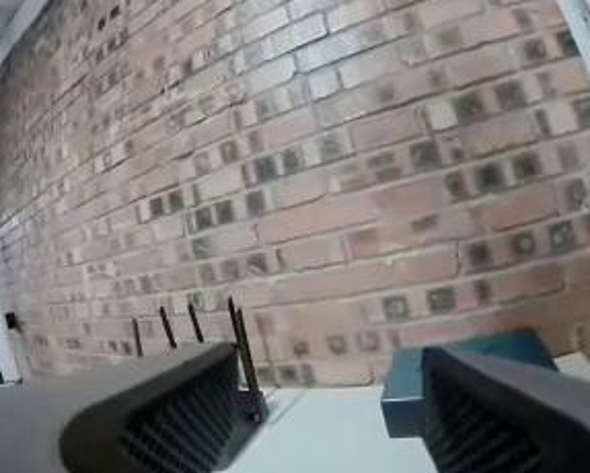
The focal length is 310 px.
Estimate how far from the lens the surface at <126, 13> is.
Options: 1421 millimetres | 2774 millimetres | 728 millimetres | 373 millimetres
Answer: 728 millimetres
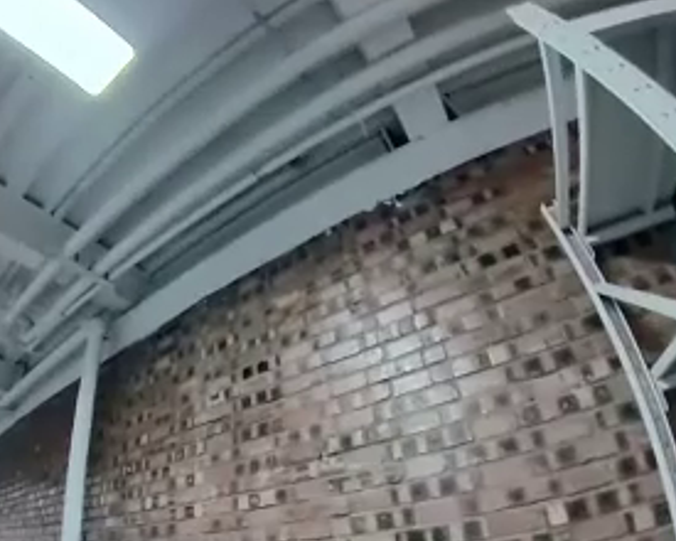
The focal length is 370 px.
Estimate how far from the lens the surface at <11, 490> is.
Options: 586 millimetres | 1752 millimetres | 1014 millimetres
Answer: 1752 millimetres
